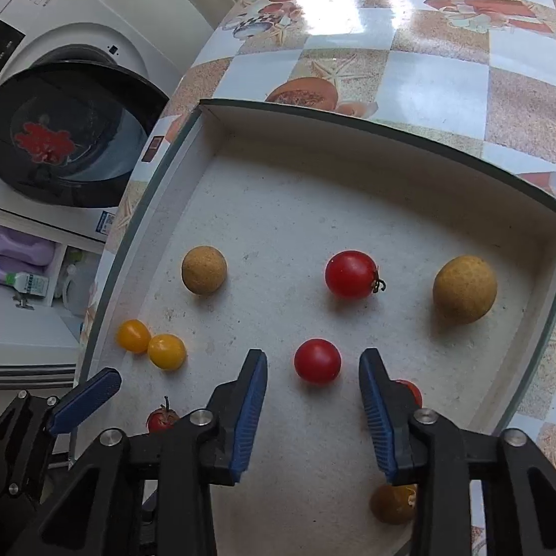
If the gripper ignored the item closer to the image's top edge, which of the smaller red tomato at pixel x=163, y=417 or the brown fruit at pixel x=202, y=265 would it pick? the smaller red tomato
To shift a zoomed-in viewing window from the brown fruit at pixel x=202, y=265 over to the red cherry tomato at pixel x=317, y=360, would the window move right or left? right
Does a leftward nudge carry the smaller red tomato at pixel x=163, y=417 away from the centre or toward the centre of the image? away from the centre
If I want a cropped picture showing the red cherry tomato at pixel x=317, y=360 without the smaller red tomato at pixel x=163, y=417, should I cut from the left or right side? left
